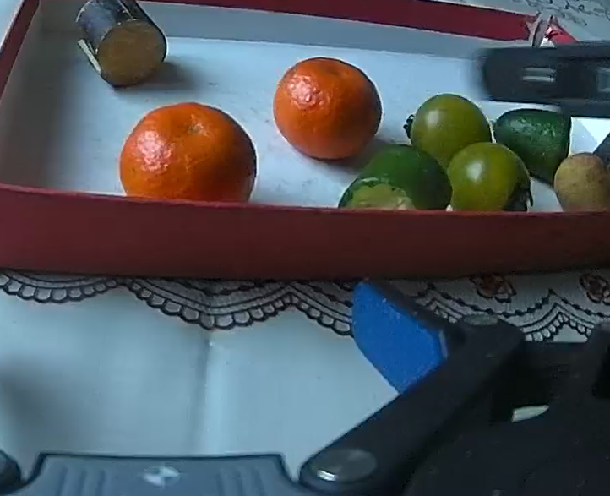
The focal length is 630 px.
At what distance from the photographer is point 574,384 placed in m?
0.09

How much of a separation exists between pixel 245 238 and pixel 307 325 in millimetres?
34

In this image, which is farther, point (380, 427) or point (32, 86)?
point (32, 86)

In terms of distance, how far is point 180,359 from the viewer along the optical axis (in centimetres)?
17.1

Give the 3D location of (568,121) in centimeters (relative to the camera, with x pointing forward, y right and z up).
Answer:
(27.8, 12.8, 5.4)

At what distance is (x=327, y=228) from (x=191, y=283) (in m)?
0.05

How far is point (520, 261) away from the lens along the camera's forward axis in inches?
8.76

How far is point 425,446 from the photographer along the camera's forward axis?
0.07 m

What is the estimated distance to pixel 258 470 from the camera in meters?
0.07

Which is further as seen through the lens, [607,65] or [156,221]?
[156,221]

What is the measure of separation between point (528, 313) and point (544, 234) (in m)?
0.03

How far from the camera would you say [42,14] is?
0.28 metres

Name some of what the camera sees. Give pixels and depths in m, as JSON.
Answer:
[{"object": "red-walled tray", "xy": [263, 241], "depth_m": 0.184}, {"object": "small tan fruit", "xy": [584, 182], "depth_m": 0.256}]

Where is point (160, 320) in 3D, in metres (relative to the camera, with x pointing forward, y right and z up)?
(0.180, -0.041, -0.022)

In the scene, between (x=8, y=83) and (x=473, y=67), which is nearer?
(x=8, y=83)

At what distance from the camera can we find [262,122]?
270 mm

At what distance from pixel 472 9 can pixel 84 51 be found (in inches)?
9.19

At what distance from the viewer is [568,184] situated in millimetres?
260
